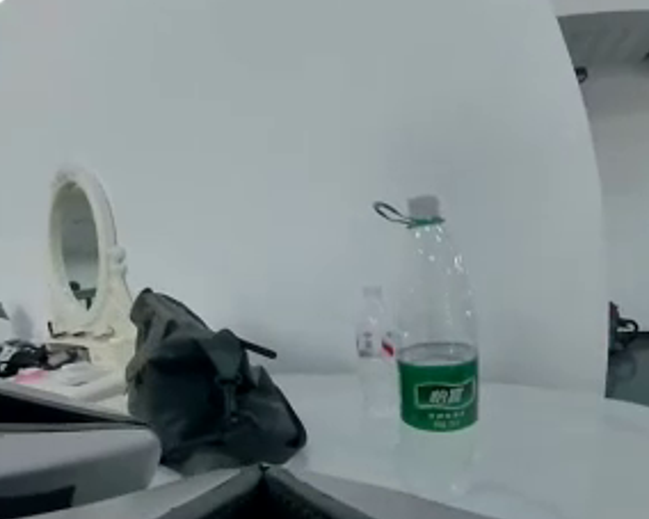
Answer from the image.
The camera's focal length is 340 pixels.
Operator: quick check: the surface at (522, 190) or the surface at (149, 44) closer to cam?
Robot: the surface at (522, 190)
Operator: quick check: the surface at (39, 264) or the surface at (122, 355) closer to cam?
Robot: the surface at (122, 355)
Operator: quick check: the surface at (97, 5) or the surface at (542, 40) closer to cam?
Robot: the surface at (542, 40)
Operator: The surface at (382, 40) closer than 30 centimetres to the lens?
Robot: no
